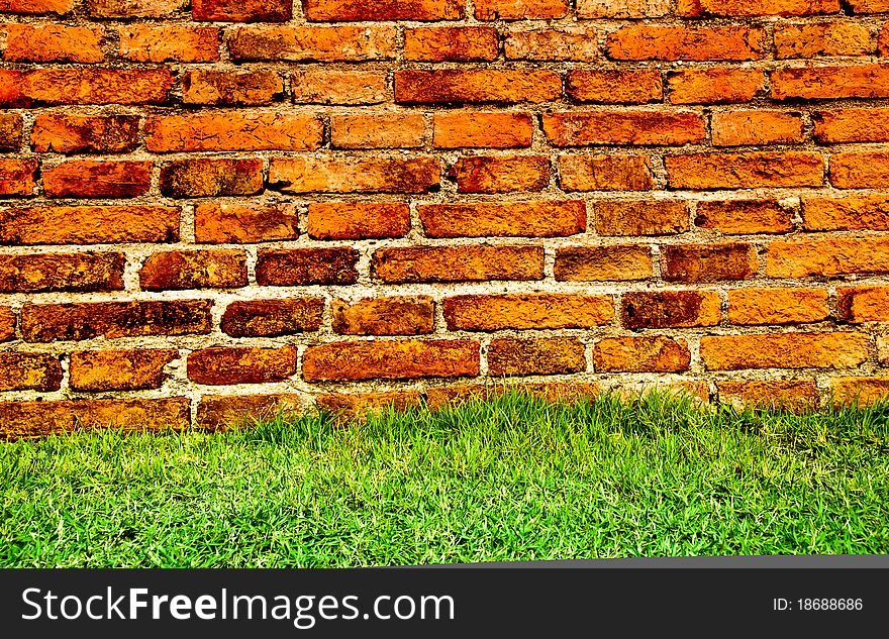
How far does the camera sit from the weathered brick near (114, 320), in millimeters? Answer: Estimated at 1055 millimeters.
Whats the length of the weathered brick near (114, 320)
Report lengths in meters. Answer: Maybe 0.227 meters.
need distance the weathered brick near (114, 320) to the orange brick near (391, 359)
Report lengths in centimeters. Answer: The distance is about 33.7 centimeters.
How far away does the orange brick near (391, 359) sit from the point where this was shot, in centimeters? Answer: Roughly 108.4 centimeters.
